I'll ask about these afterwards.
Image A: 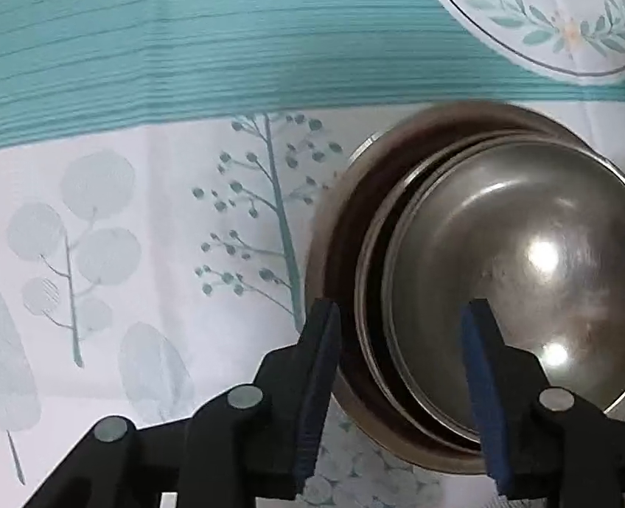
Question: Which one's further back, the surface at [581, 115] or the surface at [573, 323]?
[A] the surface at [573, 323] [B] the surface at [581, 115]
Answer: B

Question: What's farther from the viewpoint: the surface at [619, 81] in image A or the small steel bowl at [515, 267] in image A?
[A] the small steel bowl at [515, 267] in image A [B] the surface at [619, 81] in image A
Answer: B

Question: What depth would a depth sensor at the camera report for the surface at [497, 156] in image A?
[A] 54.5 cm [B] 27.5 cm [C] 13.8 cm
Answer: C

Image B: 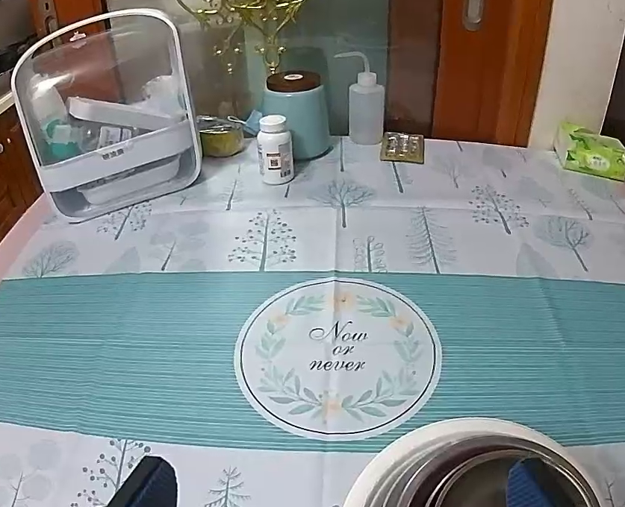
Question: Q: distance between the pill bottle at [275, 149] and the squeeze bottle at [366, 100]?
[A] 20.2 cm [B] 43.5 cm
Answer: A

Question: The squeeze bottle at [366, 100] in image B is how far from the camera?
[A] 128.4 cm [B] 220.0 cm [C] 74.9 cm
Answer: C

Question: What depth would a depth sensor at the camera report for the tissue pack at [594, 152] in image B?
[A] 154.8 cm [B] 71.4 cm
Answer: B

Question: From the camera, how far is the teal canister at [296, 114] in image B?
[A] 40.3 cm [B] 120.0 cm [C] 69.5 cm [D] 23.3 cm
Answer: C

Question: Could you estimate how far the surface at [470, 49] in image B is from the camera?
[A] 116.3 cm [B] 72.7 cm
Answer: B

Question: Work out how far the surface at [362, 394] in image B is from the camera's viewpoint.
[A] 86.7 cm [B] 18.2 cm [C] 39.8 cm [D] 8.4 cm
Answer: C

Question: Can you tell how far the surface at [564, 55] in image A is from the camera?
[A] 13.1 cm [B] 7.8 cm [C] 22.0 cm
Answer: C

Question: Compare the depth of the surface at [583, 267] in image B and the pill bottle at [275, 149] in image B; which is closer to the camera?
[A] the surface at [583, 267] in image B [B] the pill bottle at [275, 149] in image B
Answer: A

